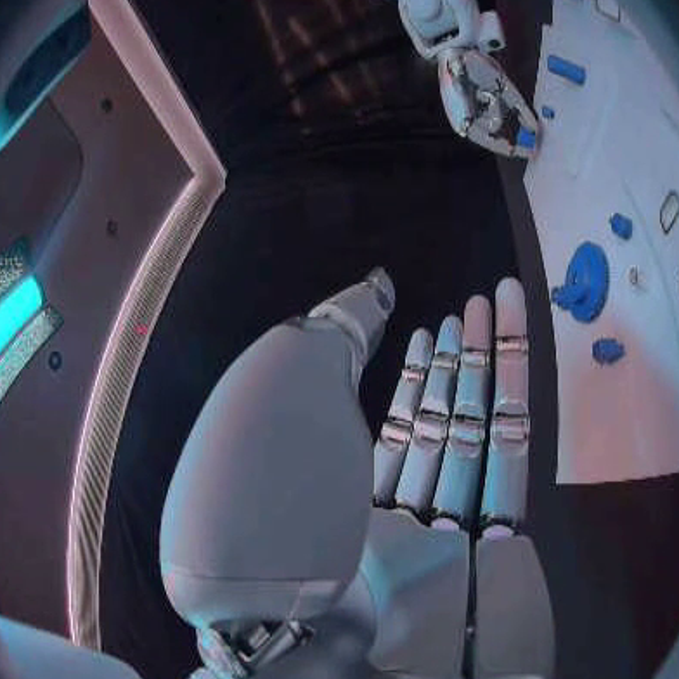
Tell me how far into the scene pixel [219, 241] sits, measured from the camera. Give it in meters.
1.280 meters from the camera.
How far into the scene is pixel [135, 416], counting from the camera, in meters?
It's about 0.993 meters away.
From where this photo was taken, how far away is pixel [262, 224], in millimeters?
1159 millimeters.
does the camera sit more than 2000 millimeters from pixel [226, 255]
no
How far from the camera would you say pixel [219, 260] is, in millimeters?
The depth is 1191 millimeters.
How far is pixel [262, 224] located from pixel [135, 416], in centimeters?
approx 110.7 centimeters
